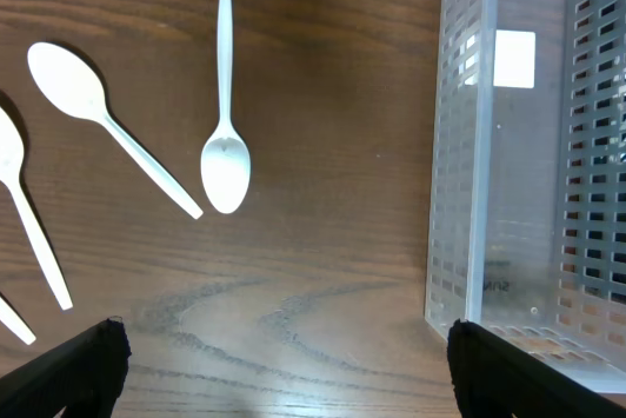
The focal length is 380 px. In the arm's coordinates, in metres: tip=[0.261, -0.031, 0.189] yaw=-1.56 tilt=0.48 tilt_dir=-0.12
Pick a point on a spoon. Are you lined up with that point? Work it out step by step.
Spoon: at (67, 81)
Where the gripper would land: (264, 255)
Offset right in the image ≈ -0.149 m
Offset up in the image ≈ 0.130 m
Image right, in the arm's axes = (cos(yaw), sin(yaw)) = (cos(-1.56), sin(-1.56)) = (0.011, -1.000)
Image up, in the arm's axes = (-sin(yaw), cos(yaw)) = (1.000, 0.011)
Move = offset right × image right + offset up × image up = -0.149 × (0.011, -1.000) + 0.130 × (1.000, 0.011) = (0.128, 0.150) m
New position = tip + move = (0.261, -0.031) + (0.128, 0.150) = (0.389, 0.119) m
Distance to move = √(0.128² + 0.150²) = 0.197 m
Lined up (within 0.02 m)? 0.197 ≥ 0.02, so no
